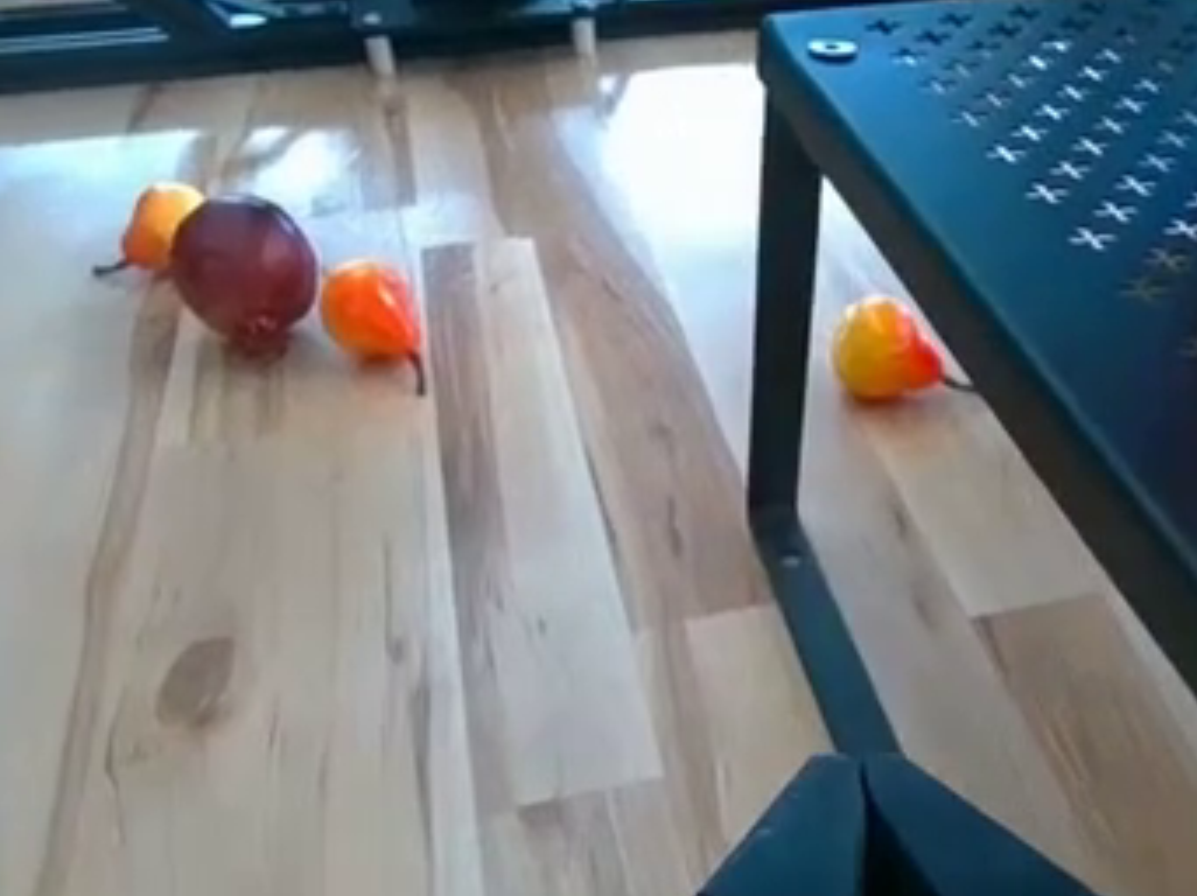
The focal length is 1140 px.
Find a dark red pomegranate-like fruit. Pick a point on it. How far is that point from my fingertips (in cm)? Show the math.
Where the fingertips would meet: at (872, 796), depth ≈ 10.9 cm
Dark red pomegranate-like fruit: at (246, 271), depth ≈ 37.6 cm
Forward = object depth − fingertip depth = 37.6 − 10.9 = 26.7 cm
Right of the fingertips ≈ -18.1 cm
Down from the fingertips ≈ -12.8 cm
Straight-line distance = √(forward² + right² + down²) = √(26.7² + (-18.1)² + (-12.8)²) = 34.7 cm
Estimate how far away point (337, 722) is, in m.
0.279
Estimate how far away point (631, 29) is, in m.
0.631
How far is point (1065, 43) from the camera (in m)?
0.231
